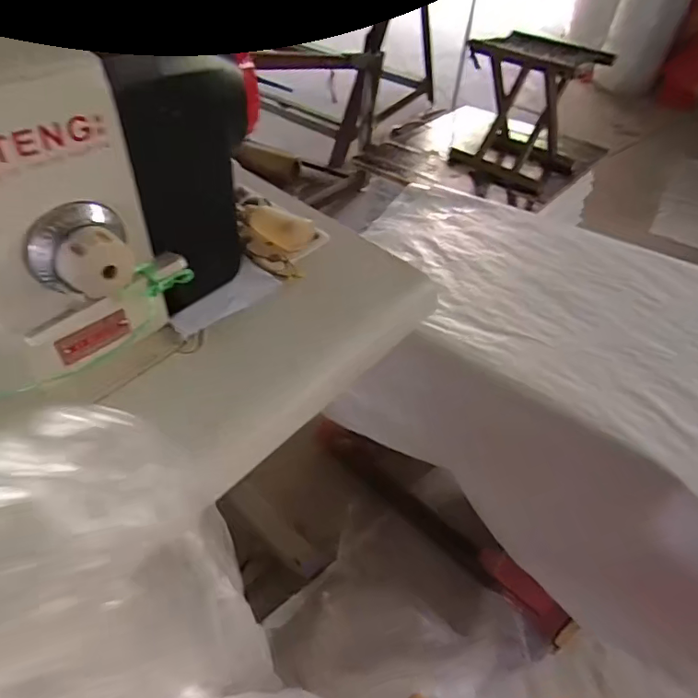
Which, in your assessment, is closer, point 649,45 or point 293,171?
point 293,171

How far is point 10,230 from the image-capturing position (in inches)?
11.89

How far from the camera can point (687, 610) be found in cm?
54.0

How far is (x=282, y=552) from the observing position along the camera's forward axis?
92.2cm

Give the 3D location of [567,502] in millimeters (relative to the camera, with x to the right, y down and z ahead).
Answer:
(268, 188, 627)

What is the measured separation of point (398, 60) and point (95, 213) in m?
2.097

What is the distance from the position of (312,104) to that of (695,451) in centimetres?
160.3

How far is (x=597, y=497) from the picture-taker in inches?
23.40

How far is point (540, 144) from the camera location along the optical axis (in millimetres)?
1322

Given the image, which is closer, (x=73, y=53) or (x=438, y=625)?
(x=73, y=53)

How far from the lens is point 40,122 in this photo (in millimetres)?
283

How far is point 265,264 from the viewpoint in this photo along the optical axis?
49.4 centimetres

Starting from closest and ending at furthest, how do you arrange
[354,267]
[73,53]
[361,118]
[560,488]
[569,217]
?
[73,53]
[354,267]
[560,488]
[569,217]
[361,118]

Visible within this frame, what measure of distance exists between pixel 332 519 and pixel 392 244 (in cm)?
51.6

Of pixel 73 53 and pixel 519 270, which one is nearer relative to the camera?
pixel 73 53

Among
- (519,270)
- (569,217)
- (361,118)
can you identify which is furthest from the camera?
(361,118)

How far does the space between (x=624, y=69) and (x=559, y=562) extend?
2234mm

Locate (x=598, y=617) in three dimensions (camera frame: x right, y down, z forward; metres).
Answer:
(0.304, 0.327, 0.625)

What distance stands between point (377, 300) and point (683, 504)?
374 millimetres

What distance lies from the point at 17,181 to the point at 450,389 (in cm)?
56.9

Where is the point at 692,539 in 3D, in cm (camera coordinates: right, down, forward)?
(34.4, 19.1, 51.4)

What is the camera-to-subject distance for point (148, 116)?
1.074 ft

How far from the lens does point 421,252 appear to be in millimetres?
849
